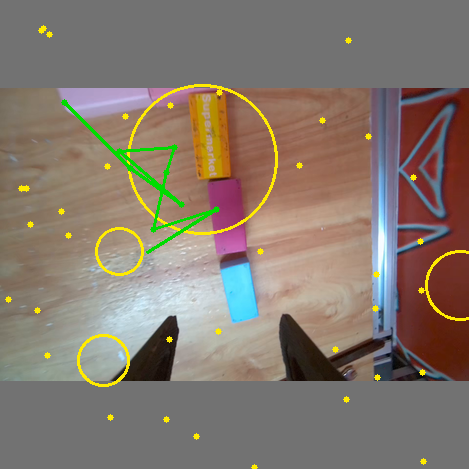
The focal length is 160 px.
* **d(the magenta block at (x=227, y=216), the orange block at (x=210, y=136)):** 6.2 cm
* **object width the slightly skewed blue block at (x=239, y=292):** 2.8 cm
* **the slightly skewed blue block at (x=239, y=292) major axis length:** 5.9 cm
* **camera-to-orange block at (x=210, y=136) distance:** 13.2 cm
